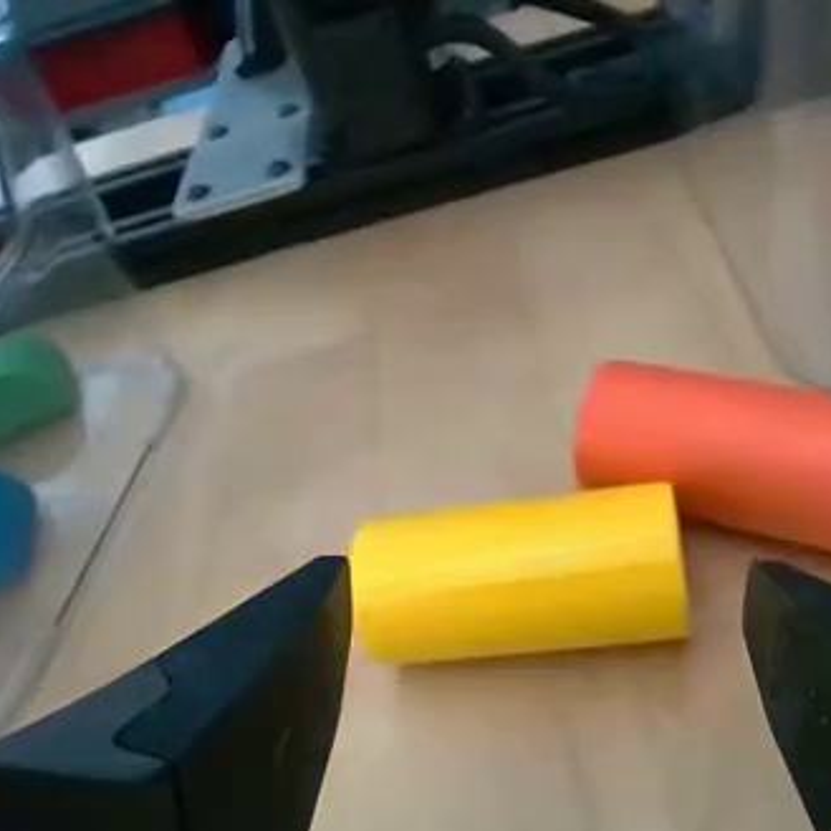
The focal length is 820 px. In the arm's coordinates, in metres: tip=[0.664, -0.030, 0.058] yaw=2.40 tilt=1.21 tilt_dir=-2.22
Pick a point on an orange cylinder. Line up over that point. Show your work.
Orange cylinder: pixel (751, 455)
Spot straight below the gripper: (614, 781)
Error right in the image: about 0.035 m
Error up in the image: about 0.046 m
Image right, in the arm's axes = (cos(yaw), sin(yaw)) = (cos(2.40), sin(2.40)) = (-0.737, 0.675)
Image up, in the arm's axes = (-sin(yaw), cos(yaw)) = (-0.675, -0.737)
Move = error right * image right + error up * image up = 0.035 * (-0.737, 0.675) + 0.046 * (-0.675, -0.737) = (-0.057, -0.010) m
New position = tip + move = (0.664, -0.030) + (-0.057, -0.010) = (0.607, -0.040) m
Distance to move = sqrt((-0.057)^2 + (-0.010)^2) = 0.058 m
Lined up already (within 0.02 m)? 0.058 >= 0.02, so no
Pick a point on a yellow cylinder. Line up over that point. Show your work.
Yellow cylinder: pixel (524, 574)
Spot straight below the gripper: (614, 781)
Error right in the image: about -0.009 m
Error up in the image: about 0.027 m
Image right, in the arm's axes = (cos(yaw), sin(yaw)) = (cos(2.40), sin(2.40)) = (-0.737, 0.675)
Image up, in the arm's axes = (-sin(yaw), cos(yaw)) = (-0.675, -0.737)
Move = error right * image right + error up * image up = -0.009 * (-0.737, 0.675) + 0.027 * (-0.675, -0.737) = (-0.012, -0.026) m
New position = tip + move = (0.664, -0.030) + (-0.012, -0.026) = (0.652, -0.056) m
Distance to move = sqrt((-0.012)^2 + (-0.026)^2) = 0.029 m
Lined up already (within 0.02 m)? 0.029 >= 0.02, so no
